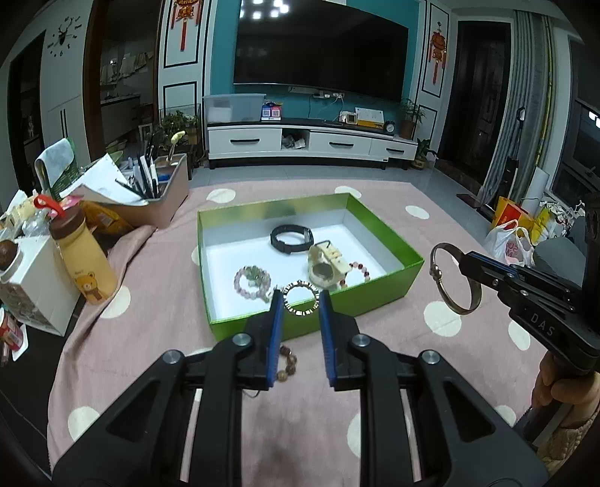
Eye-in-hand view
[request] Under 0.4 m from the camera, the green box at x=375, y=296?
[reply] yes
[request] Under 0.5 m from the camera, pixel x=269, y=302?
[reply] yes
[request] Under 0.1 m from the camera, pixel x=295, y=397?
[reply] no
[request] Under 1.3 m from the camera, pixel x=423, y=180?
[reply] no
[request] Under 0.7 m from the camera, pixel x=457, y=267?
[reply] yes
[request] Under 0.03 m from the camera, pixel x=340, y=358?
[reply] no
